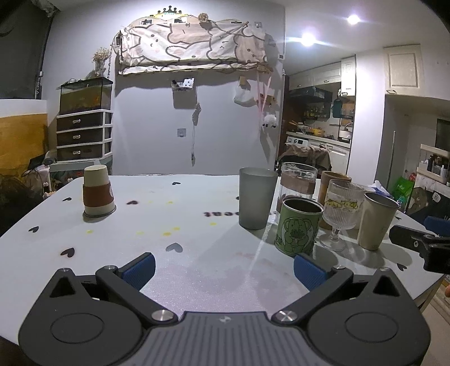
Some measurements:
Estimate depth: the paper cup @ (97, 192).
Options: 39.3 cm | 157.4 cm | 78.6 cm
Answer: 39.3 cm
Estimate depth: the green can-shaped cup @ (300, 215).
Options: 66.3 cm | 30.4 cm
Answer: 30.4 cm
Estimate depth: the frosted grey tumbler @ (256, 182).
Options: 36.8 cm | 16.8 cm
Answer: 36.8 cm
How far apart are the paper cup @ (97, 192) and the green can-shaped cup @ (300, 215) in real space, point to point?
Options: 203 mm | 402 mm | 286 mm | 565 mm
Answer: 402 mm
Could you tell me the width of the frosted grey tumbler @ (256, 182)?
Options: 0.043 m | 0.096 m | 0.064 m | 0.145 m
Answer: 0.064 m
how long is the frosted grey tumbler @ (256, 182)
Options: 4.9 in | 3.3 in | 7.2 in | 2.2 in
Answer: 4.9 in
